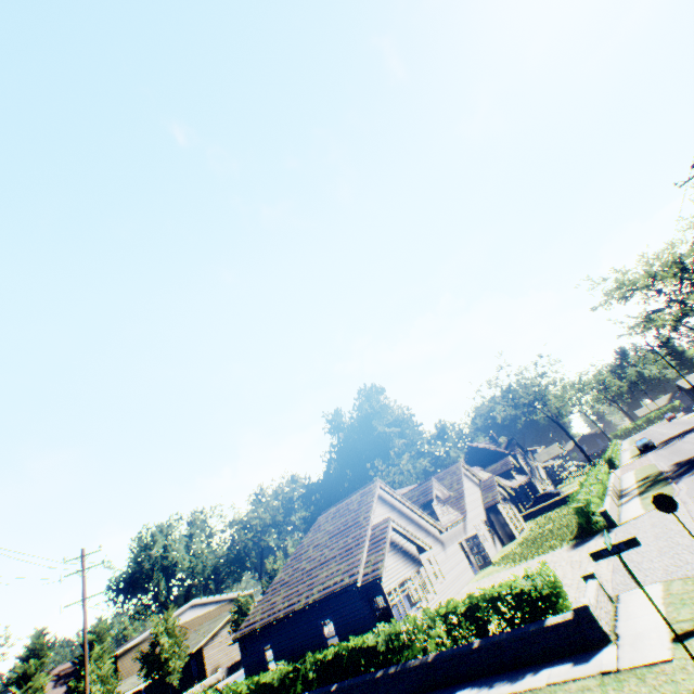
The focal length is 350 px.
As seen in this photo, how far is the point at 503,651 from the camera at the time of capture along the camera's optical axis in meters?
10.1

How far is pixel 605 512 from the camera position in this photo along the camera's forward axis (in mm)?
19156

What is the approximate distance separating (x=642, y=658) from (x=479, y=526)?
23941 mm

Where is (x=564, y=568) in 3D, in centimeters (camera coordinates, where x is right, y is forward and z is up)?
(1029, 1642, -1049)

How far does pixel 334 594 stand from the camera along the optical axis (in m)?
16.9

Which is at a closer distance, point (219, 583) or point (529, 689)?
point (529, 689)

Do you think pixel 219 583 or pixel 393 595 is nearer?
pixel 393 595

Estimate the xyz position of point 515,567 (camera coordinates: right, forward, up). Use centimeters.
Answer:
(1027, 2112, -1343)

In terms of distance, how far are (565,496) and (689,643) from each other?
114ft

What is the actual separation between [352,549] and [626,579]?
1183 cm

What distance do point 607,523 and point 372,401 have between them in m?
60.2

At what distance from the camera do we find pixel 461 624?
453 inches

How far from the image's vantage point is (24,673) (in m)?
44.8

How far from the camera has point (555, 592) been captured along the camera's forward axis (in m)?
10.2

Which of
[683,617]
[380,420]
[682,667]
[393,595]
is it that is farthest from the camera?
[380,420]

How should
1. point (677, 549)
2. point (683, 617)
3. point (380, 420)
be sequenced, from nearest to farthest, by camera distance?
point (683, 617)
point (677, 549)
point (380, 420)

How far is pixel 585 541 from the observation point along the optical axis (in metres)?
19.1

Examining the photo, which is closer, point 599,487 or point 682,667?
point 682,667

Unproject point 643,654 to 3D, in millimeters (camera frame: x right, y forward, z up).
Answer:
(6594, 7715, -6835)

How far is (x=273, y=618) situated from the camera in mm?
19281

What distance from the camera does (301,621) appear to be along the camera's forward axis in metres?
18.3

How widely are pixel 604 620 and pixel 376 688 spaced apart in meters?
8.02

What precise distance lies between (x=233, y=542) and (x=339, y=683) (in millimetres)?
66226
